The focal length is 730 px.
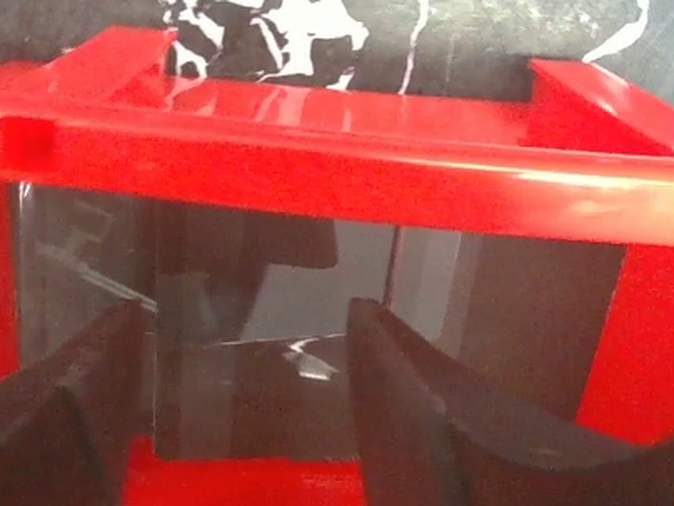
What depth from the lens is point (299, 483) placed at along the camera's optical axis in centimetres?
18.9

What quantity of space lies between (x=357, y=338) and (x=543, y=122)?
0.194 ft

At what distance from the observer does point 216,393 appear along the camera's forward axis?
19.0 centimetres

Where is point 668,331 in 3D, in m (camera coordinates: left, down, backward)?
(-0.069, 0.016, -0.160)

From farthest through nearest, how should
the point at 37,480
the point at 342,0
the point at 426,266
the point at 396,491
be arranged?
the point at 426,266
the point at 342,0
the point at 396,491
the point at 37,480

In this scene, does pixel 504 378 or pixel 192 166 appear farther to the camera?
pixel 504 378

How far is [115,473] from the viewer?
0.399ft

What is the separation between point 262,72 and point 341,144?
0.08m

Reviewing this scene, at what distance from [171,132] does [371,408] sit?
2.51 inches

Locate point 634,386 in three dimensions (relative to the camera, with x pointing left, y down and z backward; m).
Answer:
(-0.066, 0.030, -0.172)

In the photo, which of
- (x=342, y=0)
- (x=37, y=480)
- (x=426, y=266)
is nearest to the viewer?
(x=37, y=480)

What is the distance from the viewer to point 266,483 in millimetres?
188

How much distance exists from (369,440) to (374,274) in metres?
0.06

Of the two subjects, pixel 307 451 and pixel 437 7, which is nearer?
pixel 437 7

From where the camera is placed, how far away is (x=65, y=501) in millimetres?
87

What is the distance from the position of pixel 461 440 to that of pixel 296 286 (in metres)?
0.11

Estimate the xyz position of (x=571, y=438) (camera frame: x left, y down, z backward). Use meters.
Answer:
(-0.024, 0.019, -0.079)

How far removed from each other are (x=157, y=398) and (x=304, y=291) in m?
0.05

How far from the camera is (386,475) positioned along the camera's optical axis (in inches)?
4.51

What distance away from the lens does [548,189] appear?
8.8 centimetres

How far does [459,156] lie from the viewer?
8.7 centimetres

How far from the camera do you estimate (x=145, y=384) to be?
7.40 inches

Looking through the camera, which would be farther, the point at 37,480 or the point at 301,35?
the point at 301,35
